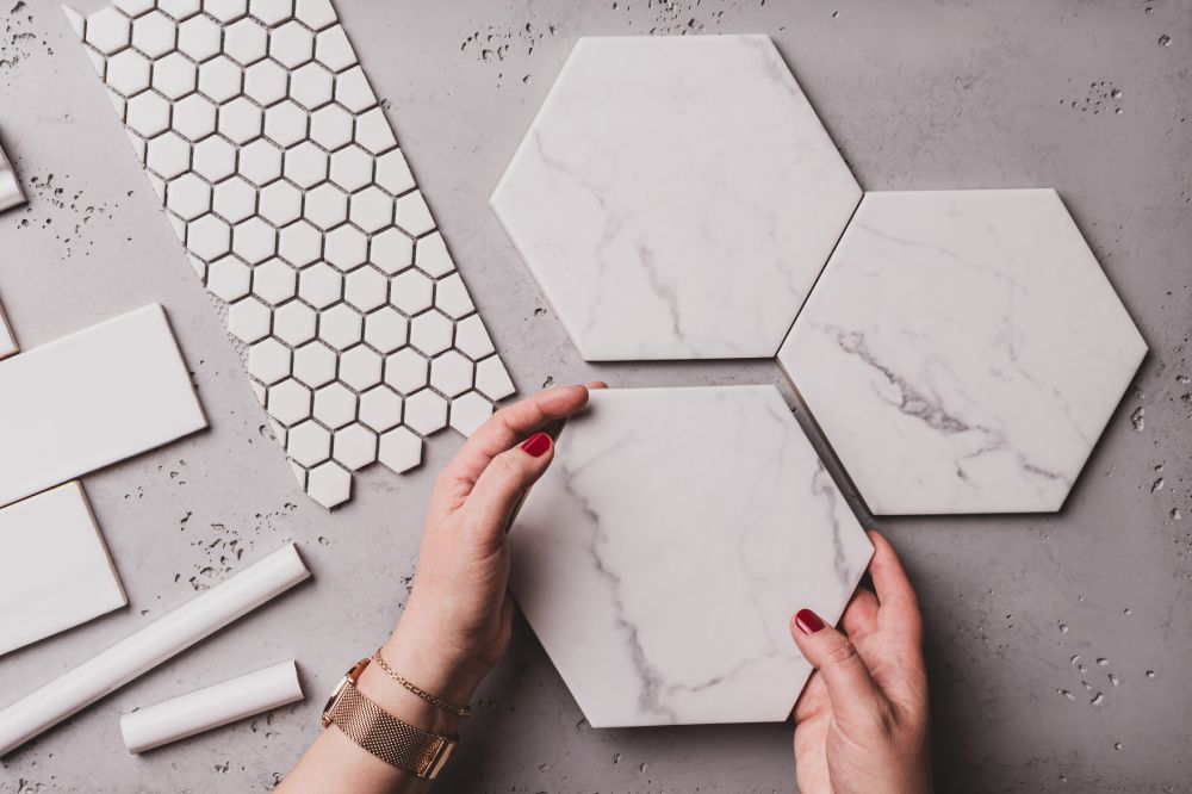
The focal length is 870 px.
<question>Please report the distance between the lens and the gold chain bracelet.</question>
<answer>Approx. 0.44m</answer>
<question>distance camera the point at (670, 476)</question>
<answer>Approx. 0.47m</answer>
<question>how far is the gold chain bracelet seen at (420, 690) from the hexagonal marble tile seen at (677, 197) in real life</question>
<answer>Approx. 0.29m</answer>
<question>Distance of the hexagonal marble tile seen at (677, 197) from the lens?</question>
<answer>Approx. 0.48m</answer>
